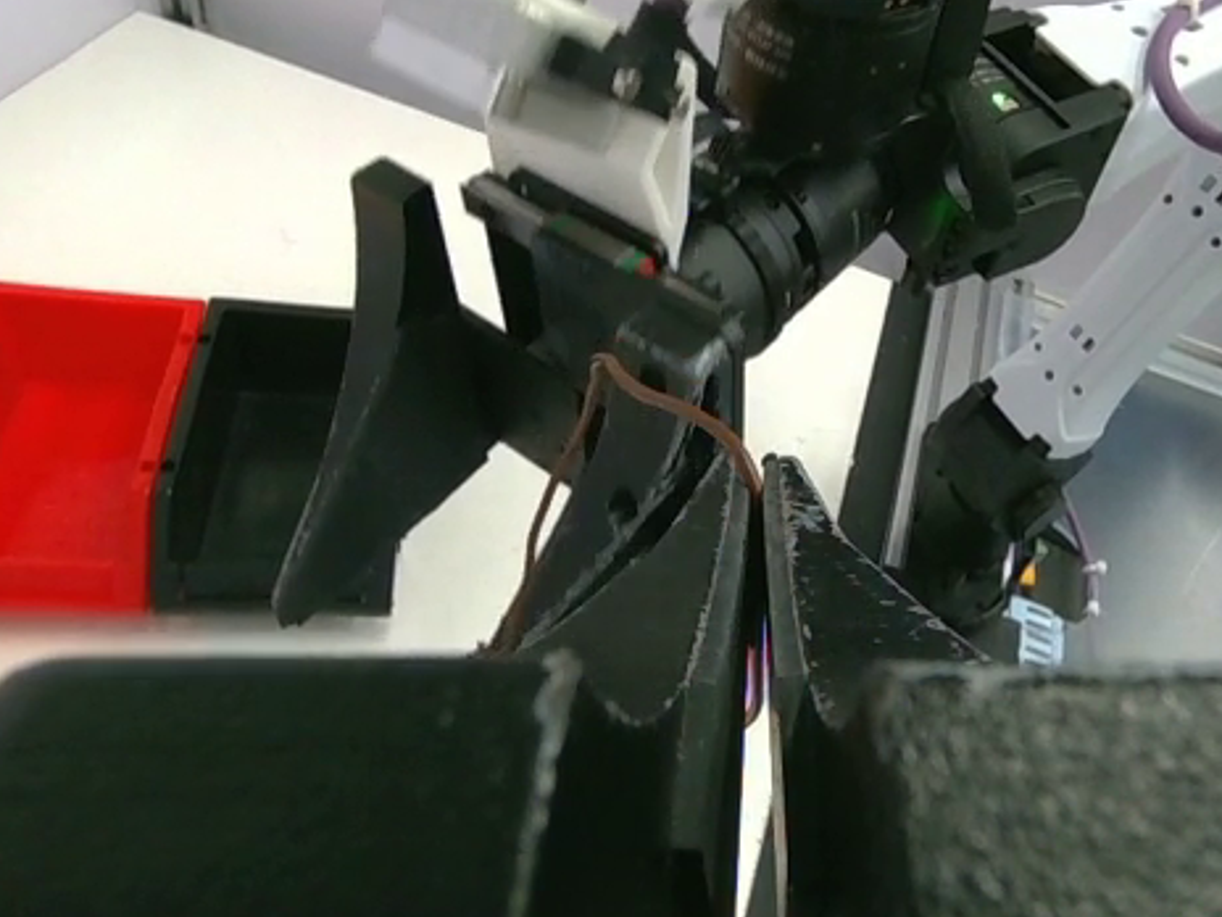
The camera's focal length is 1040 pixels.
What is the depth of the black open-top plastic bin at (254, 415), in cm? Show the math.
Real size ≈ 17.8 cm
Edges: (206, 606), (281, 304)
Size in the image = √((281 - 206)² + (606 - 304)²) = 311 px
Depth = focal length · real size / size in the image = 1040 · 17.8 / 311 = 59.5 cm
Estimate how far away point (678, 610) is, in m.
0.09
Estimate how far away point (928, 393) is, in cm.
81.2
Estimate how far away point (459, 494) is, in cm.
65.2
